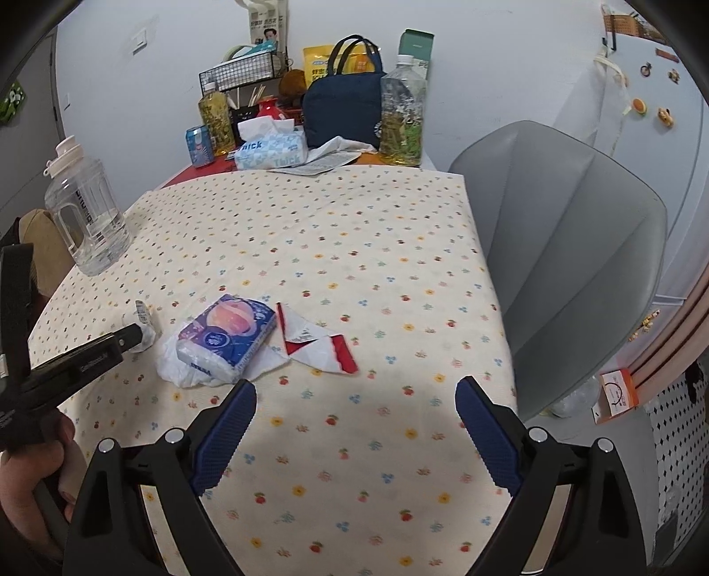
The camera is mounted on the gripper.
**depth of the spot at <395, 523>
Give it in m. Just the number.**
0.122

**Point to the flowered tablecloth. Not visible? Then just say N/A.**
<310, 248>

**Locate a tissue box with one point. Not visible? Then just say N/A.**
<270, 151>

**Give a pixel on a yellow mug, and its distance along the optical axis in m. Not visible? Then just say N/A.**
N/A

